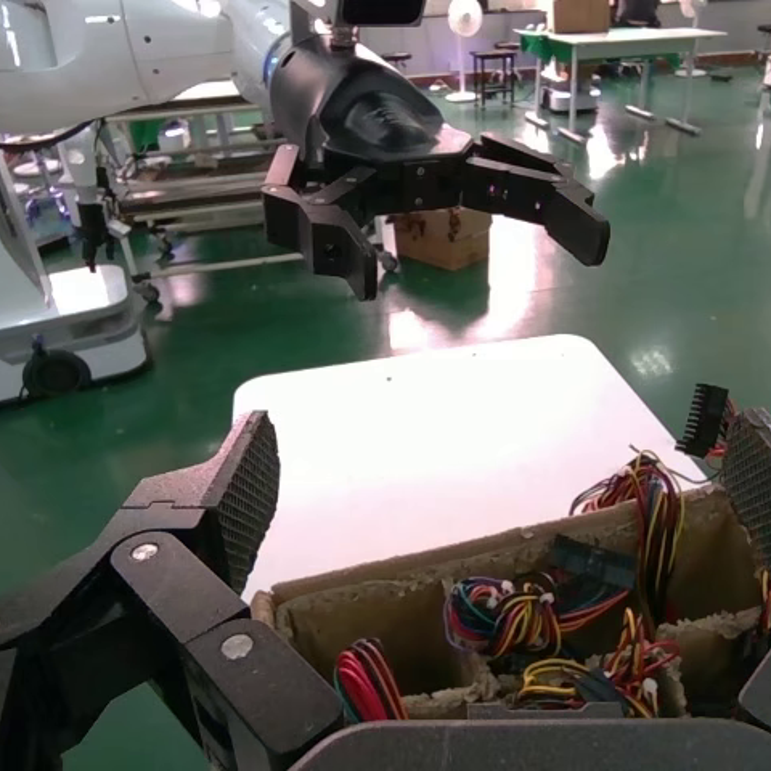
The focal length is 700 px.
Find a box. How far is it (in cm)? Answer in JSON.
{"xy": [440, 236], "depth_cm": 321.4}
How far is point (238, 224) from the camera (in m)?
3.842
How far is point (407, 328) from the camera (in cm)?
282.1
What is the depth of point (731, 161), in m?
4.569
